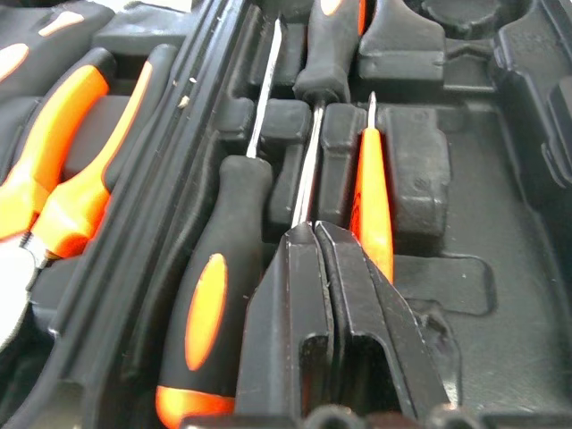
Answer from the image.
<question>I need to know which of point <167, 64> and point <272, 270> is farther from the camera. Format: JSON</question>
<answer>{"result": "point <167, 64>"}</answer>
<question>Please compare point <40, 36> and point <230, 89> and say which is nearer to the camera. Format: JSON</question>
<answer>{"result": "point <230, 89>"}</answer>
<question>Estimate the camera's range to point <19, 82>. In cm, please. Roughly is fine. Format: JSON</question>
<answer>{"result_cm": 16}</answer>
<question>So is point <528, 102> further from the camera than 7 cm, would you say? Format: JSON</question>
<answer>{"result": true}</answer>
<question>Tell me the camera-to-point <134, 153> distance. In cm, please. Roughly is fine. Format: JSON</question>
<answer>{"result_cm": 12}</answer>
